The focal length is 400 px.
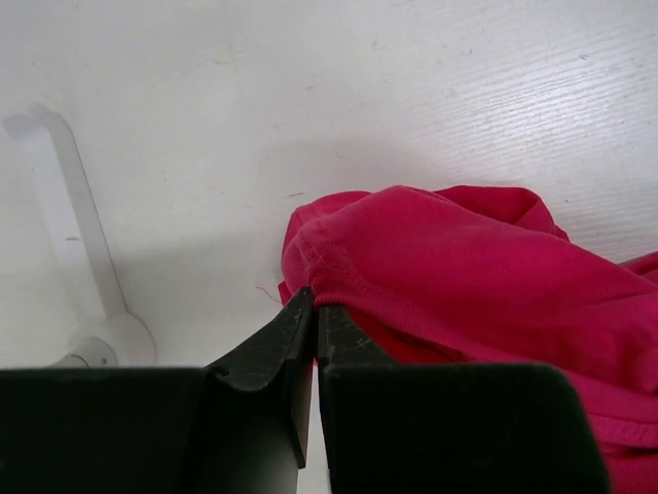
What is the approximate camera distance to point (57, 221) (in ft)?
0.927

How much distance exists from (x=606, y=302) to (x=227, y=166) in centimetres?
22.3

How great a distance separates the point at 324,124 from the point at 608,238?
0.171 m

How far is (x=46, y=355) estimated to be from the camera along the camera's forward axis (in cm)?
32.9

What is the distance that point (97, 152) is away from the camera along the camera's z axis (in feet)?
0.945

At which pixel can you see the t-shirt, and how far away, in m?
[463,268], 0.175 m

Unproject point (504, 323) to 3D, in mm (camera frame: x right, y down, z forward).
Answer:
(75, 31, 175)

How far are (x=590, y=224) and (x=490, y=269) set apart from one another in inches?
3.30

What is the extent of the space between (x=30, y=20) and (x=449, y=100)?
30.1cm

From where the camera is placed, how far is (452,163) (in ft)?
0.751

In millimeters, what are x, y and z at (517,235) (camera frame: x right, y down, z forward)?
(85, -8, 183)

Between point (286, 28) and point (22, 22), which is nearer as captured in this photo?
point (286, 28)

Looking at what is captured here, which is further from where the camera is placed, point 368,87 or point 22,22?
point 22,22

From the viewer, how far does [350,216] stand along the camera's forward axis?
0.588 ft

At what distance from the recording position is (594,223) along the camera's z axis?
0.215 meters

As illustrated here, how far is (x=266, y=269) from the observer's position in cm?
26.8

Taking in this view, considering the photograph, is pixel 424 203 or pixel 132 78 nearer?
pixel 424 203

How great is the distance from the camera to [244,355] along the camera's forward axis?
8.5 centimetres
